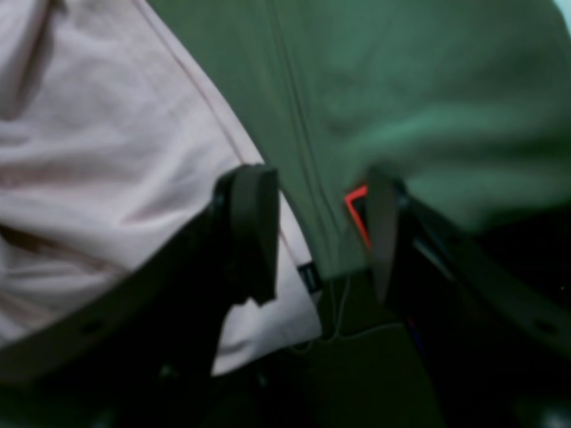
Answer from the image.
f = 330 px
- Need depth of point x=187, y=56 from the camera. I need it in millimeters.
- 241 mm
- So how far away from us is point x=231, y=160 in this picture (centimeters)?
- 22.1 cm
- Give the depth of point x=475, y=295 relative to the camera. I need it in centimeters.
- 5.9 cm
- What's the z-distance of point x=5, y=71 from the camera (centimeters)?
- 27.4 cm
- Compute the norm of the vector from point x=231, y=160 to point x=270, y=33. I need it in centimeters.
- 9.5 cm
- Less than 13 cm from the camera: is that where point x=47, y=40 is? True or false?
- false
